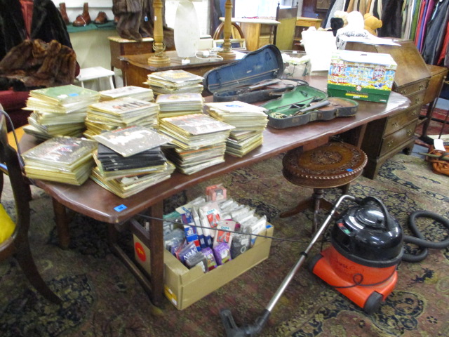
the violin case lid at (245, 75) z distance from camera	2.2 metres
the cardboard box at (194, 276)/the open violin case at (274, 90) farther from lens	the open violin case
the red vacuum cleaner at (362, 254) observed depth	1.7 metres
